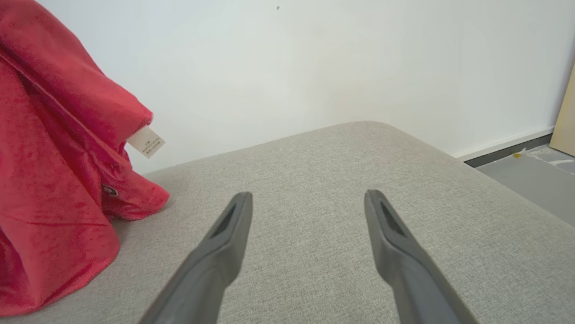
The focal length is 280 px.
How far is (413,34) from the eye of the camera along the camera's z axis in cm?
66.0

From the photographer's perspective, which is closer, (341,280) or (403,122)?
(341,280)

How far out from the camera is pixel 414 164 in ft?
1.121

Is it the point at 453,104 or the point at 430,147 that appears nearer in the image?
the point at 430,147

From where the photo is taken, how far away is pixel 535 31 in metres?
0.715

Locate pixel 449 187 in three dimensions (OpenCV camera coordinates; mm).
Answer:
(179, 27, 287)

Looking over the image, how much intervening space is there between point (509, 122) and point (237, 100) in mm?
831

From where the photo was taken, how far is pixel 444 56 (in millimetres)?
693

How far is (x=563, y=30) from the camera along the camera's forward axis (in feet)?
2.399

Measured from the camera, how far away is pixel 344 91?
67.8cm

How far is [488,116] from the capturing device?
786 millimetres

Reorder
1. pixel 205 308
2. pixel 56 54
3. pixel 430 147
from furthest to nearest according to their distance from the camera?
pixel 430 147 → pixel 56 54 → pixel 205 308

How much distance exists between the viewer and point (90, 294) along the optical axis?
0.237 metres

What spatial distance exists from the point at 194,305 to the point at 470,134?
0.944 metres

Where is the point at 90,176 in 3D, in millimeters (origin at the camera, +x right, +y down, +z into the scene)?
(-180, 14, 271)

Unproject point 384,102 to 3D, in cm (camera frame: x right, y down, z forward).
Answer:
(25.1, -15.3, 70.8)

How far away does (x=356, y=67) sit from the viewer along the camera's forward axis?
2.178ft

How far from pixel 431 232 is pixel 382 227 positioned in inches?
7.17

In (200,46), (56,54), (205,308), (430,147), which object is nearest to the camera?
(205,308)

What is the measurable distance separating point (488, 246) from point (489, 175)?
0.730m

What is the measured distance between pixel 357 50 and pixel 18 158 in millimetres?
615

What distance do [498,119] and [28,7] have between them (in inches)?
40.15
